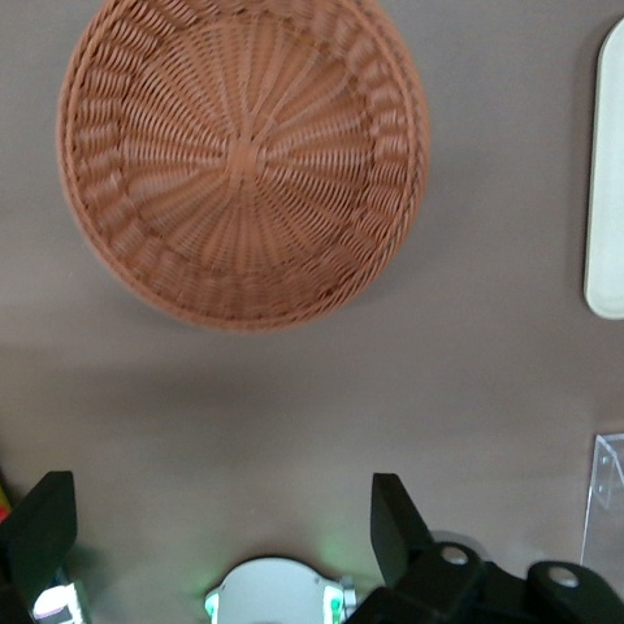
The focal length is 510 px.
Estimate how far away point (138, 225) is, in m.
0.463
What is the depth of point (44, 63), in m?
0.423
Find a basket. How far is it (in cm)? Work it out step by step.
Pixel: (245, 139)
Opposite edges: (60, 165), (427, 165)
Apparent span = 427 − 60 = 367 px
True span ≈ 29.0 cm
Distance from the camera = focal length × true span ÷ apparent span = 510 × 29.0 ÷ 367 = 40.3 cm
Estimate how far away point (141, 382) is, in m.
0.555
